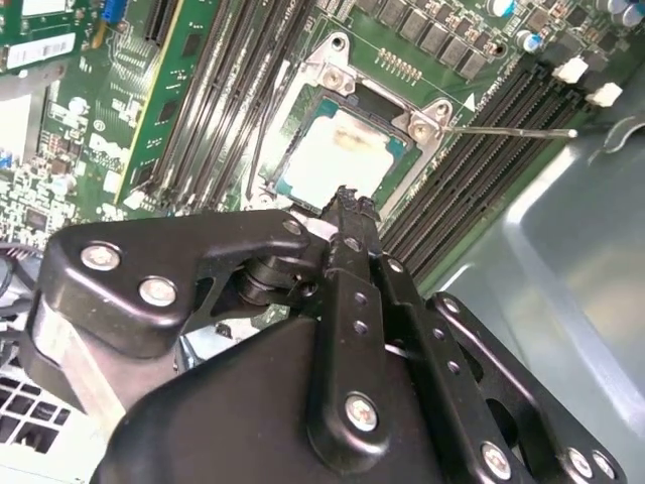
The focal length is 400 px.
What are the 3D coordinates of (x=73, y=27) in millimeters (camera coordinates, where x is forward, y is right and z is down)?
(141, -88, -76)

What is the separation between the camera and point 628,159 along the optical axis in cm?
16.3

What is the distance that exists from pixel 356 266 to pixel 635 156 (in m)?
0.14

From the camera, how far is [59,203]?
21.7 cm

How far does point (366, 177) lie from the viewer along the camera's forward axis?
0.20 meters

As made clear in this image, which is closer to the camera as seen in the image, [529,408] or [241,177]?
[529,408]

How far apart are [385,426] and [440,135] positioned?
155mm

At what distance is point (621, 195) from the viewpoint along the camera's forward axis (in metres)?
0.16

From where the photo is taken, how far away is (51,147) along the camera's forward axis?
7.79 inches

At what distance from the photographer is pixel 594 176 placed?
17.5 cm

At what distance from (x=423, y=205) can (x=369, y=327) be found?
0.14 m

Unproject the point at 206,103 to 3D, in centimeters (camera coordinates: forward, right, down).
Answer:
(18.2, -5.2, -6.2)

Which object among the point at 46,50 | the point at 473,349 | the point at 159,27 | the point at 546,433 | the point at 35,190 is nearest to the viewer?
the point at 546,433

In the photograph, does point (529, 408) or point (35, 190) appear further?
point (35, 190)

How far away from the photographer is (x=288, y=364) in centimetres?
7.3

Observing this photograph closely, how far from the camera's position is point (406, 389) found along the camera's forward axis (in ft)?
0.27

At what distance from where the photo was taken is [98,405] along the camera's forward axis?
0.204 feet

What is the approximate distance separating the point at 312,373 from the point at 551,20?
0.17 metres

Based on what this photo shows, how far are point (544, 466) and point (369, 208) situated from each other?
3.84 inches

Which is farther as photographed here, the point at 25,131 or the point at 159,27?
the point at 25,131

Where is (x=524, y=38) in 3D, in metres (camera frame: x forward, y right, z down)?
(0.164, 0.085, -0.084)

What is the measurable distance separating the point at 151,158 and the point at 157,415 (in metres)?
0.15

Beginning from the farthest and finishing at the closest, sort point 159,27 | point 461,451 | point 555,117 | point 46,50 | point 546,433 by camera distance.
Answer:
point 555,117
point 159,27
point 46,50
point 546,433
point 461,451
